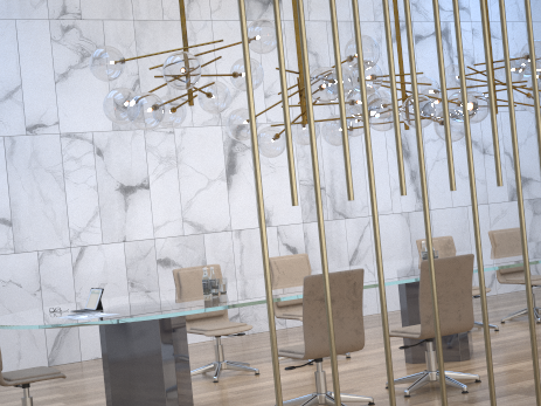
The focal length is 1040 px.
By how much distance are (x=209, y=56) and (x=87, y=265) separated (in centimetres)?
288

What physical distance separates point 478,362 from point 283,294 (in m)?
2.22

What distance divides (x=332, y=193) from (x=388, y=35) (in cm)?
913

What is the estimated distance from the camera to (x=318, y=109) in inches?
511

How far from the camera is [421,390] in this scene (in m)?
7.82

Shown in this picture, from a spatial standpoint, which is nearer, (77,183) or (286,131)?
(286,131)

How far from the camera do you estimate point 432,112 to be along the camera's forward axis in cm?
855

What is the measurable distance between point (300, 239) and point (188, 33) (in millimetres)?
2837

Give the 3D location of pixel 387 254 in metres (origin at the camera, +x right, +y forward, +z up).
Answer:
(1.50, 13.38, -0.66)

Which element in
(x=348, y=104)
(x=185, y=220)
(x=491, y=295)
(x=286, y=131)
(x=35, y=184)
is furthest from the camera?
(x=491, y=295)

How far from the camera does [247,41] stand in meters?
3.60

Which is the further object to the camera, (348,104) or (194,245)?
(194,245)

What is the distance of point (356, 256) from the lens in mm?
13148

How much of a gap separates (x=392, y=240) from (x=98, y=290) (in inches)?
252

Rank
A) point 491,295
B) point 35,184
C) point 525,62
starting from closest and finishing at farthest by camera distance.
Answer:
point 525,62 → point 35,184 → point 491,295

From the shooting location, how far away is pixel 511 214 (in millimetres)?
14479

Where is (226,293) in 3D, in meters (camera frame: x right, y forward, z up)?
(-0.35, 8.19, -0.71)

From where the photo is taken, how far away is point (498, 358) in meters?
8.95

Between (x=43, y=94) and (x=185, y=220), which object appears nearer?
(x=43, y=94)

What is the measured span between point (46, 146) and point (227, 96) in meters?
3.22

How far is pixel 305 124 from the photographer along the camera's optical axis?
9.17 meters

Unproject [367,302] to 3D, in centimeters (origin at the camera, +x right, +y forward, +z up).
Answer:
(123, 1319, -126)

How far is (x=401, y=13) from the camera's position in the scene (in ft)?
45.0
